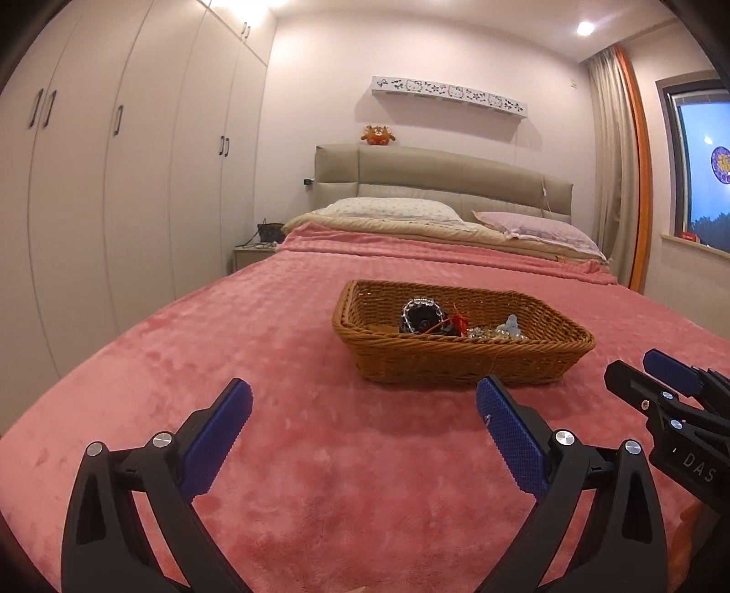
what depth is point (519, 146) at
Report lengths in m. A rough figure will do.

1.7

Point to the wicker basket.

(461, 360)

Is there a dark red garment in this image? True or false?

false

